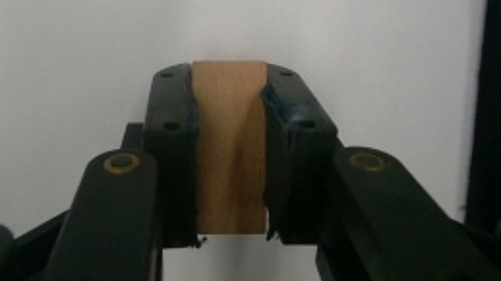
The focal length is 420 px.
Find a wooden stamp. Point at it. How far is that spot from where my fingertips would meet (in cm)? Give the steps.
Where the fingertips would meet: at (220, 109), depth ≈ 10.8 cm
Wooden stamp: at (229, 142), depth ≈ 9.2 cm
Forward = object depth - fingertip depth = 9.2 - 10.8 = -1.6 cm
Right of the fingertips ≈ 0.1 cm
Down from the fingertips ≈ 0.8 cm
Distance = √(forward² + right² + down²) = √((-1.6)² + 0.1² + 0.8²) = 1.8 cm
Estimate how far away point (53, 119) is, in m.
0.113
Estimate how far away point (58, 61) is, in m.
0.112
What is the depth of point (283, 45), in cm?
11.2
